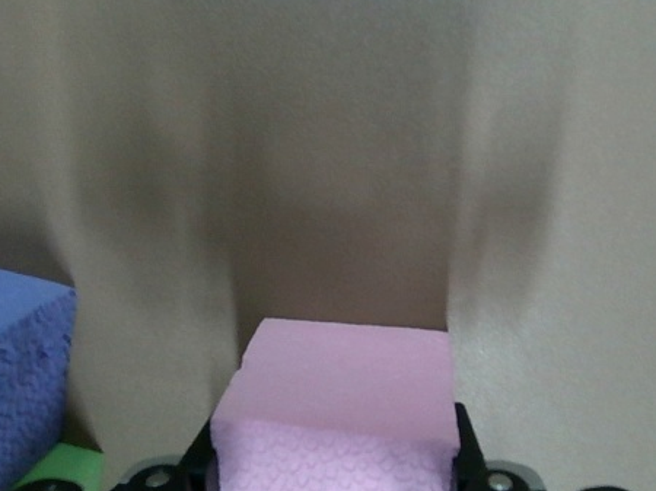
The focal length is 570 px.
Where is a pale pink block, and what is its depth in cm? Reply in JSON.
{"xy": [336, 429], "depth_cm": 12.9}
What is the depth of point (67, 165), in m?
0.173
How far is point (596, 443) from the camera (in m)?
0.190
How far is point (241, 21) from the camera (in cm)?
16.0
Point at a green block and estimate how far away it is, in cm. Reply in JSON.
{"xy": [70, 462], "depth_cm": 19.1}
